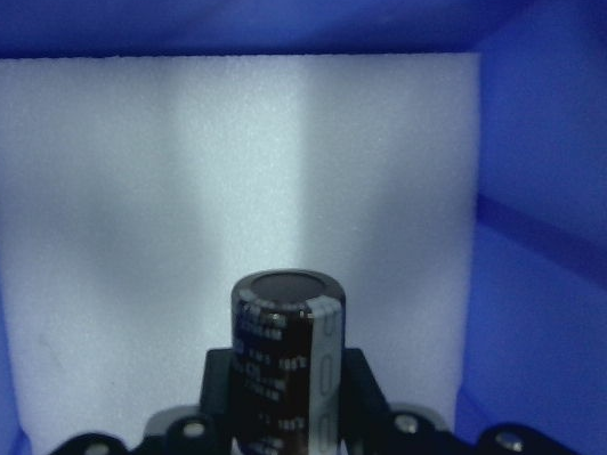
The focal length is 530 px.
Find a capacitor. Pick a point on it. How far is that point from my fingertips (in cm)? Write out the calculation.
Where the fingertips would meet: pixel (284, 380), depth: about 16.0 cm
Capacitor: pixel (289, 311), depth: about 13.3 cm
Forward = object depth - fingertip depth = 13.3 - 16.0 = -2.7 cm
Right of the fingertips: about -0.1 cm
Down from the fingertips: about -2.7 cm
Straight-line distance = sqrt(forward^2 + right^2 + down^2) = sqrt((-2.7)^2 + (-0.1)^2 + (-2.7)^2) = 3.8 cm
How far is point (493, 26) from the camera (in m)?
0.195
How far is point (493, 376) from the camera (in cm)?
21.8
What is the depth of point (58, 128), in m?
0.198
